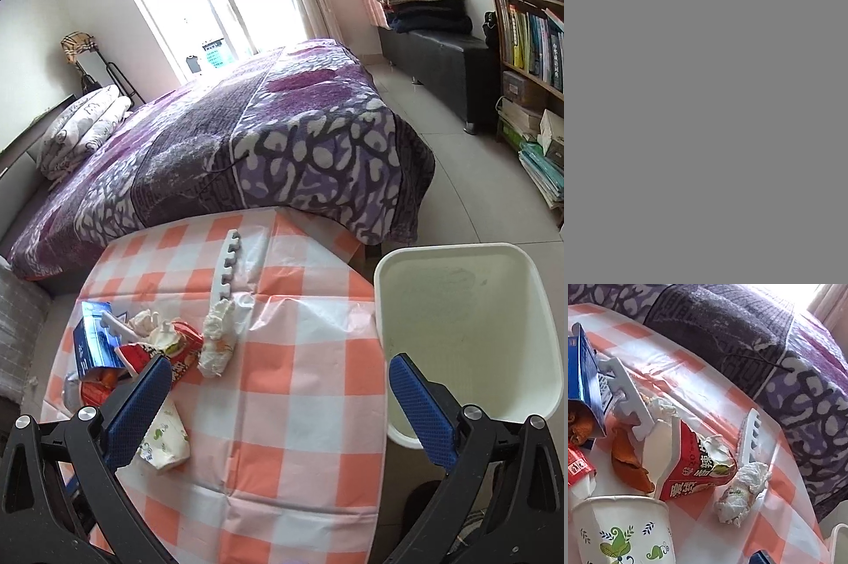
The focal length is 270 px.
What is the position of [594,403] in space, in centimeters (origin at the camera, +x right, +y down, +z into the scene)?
(-10.1, -2.1, 22.8)

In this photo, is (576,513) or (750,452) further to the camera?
(750,452)

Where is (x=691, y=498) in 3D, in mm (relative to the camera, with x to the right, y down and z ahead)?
(-16, 75, 262)

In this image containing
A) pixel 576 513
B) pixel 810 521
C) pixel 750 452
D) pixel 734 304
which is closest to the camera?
pixel 576 513

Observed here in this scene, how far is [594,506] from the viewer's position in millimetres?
162

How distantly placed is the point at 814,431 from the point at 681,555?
37.9 centimetres

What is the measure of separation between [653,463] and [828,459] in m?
0.381

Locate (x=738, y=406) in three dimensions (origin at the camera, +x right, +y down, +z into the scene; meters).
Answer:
(0.048, -0.029, 0.426)

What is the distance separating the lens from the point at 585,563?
0.497ft

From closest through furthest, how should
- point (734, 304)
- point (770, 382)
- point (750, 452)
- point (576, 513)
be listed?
1. point (576, 513)
2. point (750, 452)
3. point (770, 382)
4. point (734, 304)

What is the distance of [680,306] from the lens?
1.608 feet

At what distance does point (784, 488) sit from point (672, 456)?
0.703 ft

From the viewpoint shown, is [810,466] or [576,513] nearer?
[576,513]

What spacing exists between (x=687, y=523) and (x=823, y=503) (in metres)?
0.405

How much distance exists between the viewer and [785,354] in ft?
1.633

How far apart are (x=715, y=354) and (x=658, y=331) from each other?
0.403ft

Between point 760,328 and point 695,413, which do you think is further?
point 760,328

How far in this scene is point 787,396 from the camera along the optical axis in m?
0.496

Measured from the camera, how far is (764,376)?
49.6 centimetres

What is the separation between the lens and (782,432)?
0.467 m

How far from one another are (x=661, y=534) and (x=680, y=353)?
345mm

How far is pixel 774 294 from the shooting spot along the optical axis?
1.255m

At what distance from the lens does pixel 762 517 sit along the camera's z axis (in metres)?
0.287
